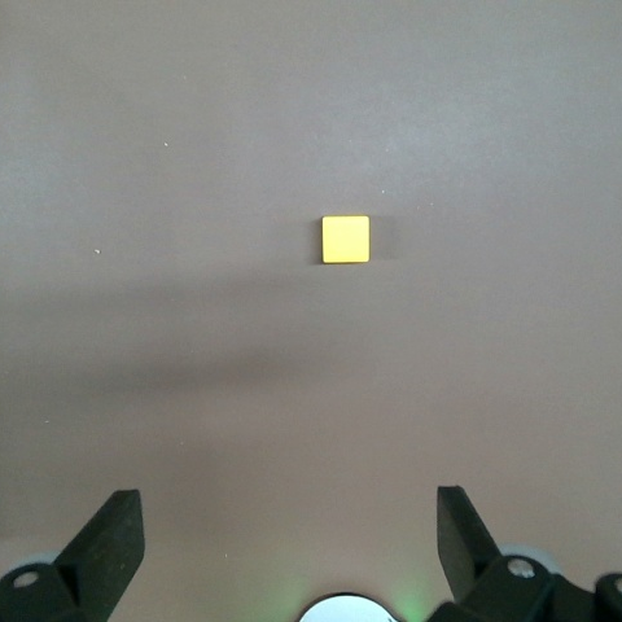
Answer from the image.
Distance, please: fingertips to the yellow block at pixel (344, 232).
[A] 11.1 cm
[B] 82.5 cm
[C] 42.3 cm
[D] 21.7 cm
C
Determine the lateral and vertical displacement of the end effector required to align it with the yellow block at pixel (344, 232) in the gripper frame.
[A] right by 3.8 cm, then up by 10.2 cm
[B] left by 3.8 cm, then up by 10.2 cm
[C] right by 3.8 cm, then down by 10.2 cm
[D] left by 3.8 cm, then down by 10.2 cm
A
